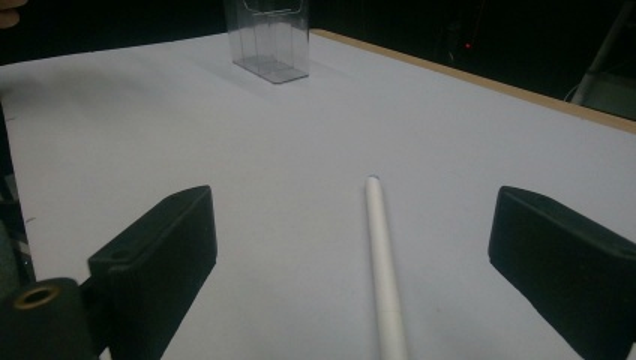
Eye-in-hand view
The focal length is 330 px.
Checking: how far is pixel (569, 203) from the white stick at (384, 270)?
=> about 6.9 inches
In this picture, how far from the camera is pixel (222, 329)?
=> about 6.4 inches
How far is the white stick at (384, 270) from me, looking through this camera?
=> about 7.1 inches
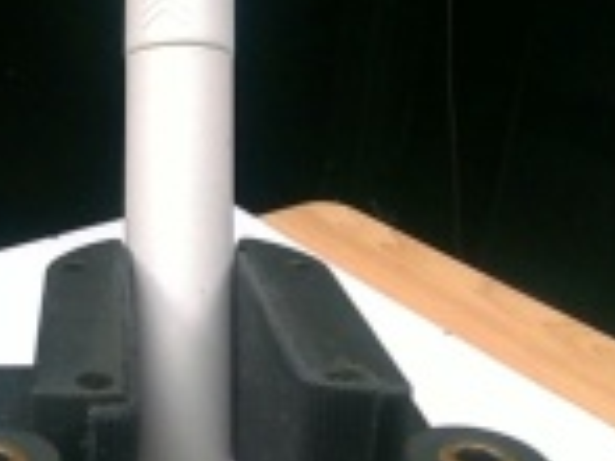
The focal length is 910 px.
Checking: how far is pixel (541, 48) from pixel (307, 106)?
=> about 18.6 inches
In this picture, how far from the camera is pixel (420, 354)?
=> about 18.7 inches
How far is pixel (416, 148) from me, looking through this camera?
=> about 63.8 inches
